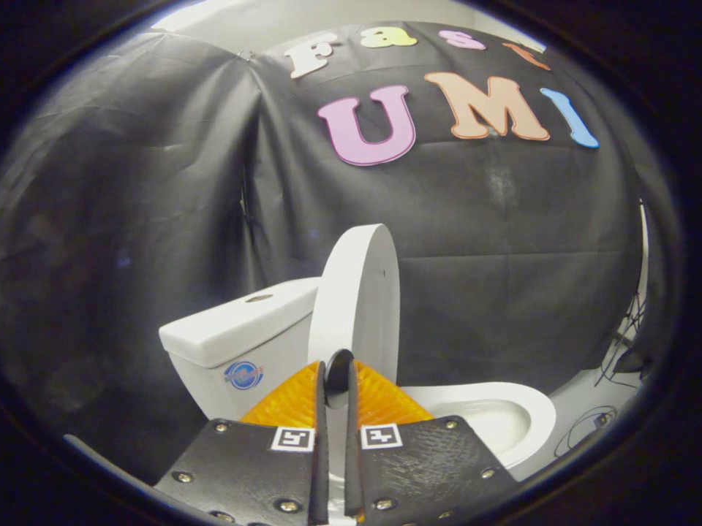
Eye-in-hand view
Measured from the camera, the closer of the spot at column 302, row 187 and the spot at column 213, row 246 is the spot at column 213, row 246.
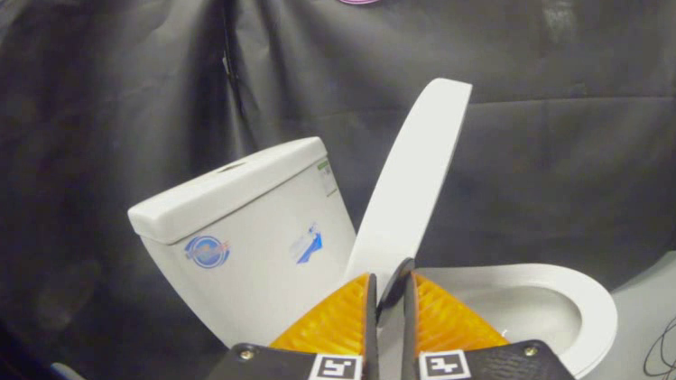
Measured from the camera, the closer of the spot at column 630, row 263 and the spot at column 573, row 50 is the spot at column 573, row 50.
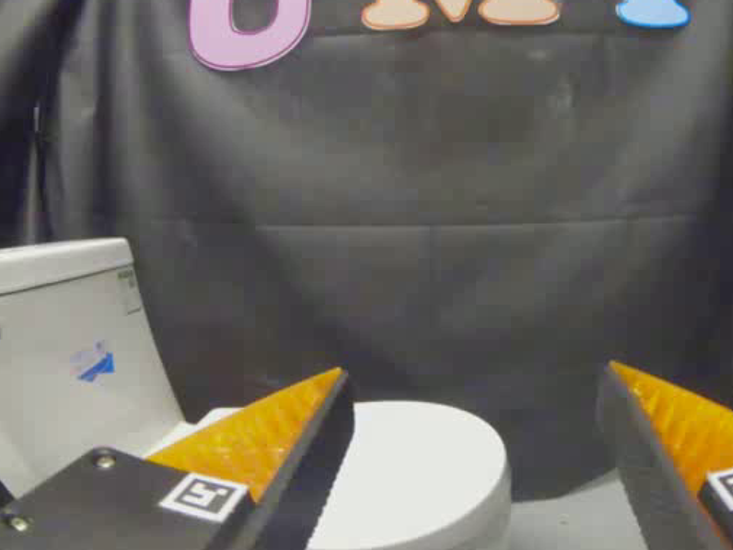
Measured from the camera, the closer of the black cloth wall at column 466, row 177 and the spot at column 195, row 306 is the black cloth wall at column 466, row 177.
